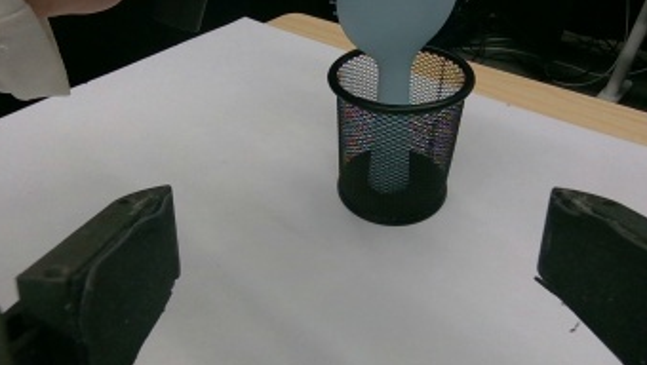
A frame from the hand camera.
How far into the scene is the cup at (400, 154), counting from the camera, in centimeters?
25.4 cm.
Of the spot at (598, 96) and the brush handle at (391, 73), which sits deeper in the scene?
The spot at (598, 96).
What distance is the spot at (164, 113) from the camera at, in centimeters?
42.5 cm.
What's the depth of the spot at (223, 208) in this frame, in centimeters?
31.7 cm.
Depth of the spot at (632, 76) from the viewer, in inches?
62.6 in.
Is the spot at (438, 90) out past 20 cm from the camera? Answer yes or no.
Yes.
